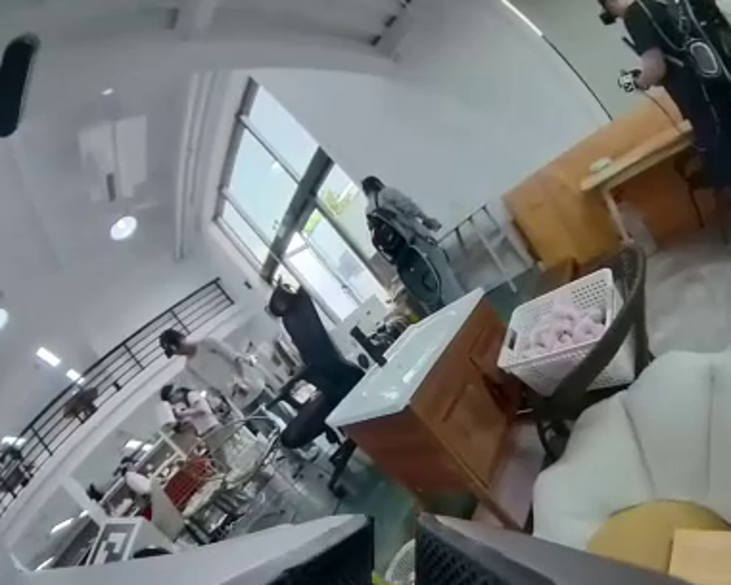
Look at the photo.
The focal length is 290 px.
How far is pixel (x=384, y=399) from where the picture was taken in meters?
Depth: 0.76 m.
Estimate, in the real 3D scene, the distance from pixel (x=384, y=399) to pixel (x=578, y=210). Report lengths in meters.
Around 2.73 m, point to point.
Camera distance of pixel (x=622, y=154) in meters?
It's about 1.93 m away.
